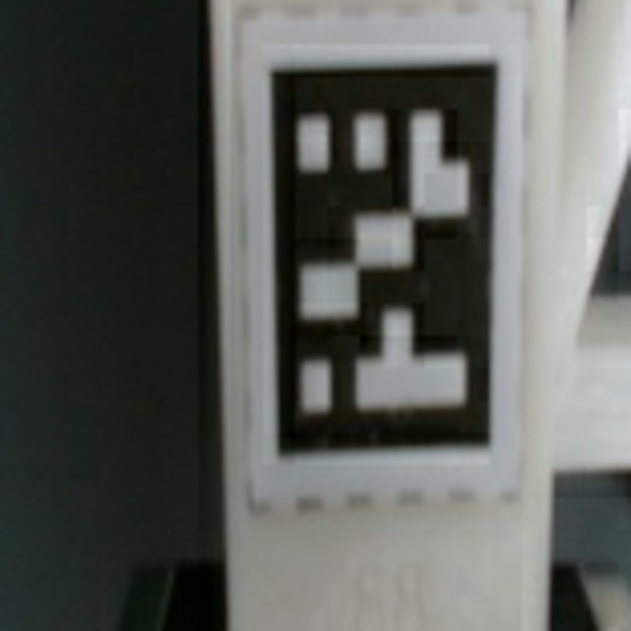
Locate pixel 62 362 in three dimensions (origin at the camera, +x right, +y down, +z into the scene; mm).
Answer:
(-54, 5, 139)

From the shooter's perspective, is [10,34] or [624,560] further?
[624,560]

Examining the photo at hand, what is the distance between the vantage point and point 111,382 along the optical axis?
14.0 cm

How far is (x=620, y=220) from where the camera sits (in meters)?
0.140

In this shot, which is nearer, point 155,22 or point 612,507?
point 155,22

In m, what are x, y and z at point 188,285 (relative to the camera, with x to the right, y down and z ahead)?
(-0.027, -0.004, 0.138)

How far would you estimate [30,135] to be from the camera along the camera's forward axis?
0.431ft

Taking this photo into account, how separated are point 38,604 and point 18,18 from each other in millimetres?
72

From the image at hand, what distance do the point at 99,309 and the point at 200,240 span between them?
2.3 centimetres

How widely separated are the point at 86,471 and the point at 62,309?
0.068 feet

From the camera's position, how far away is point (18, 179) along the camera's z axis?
0.133 meters

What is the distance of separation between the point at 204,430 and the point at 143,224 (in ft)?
0.094

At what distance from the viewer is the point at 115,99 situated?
13.1 centimetres

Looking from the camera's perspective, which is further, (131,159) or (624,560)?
(624,560)

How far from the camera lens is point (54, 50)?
0.129 m

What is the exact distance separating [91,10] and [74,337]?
39 mm

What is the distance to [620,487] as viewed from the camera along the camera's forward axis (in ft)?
0.499

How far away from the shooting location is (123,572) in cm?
14.7

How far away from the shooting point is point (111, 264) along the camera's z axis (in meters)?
0.136

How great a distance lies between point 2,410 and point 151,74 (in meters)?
0.052

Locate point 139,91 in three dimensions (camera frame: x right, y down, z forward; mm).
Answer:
(-36, -26, 131)
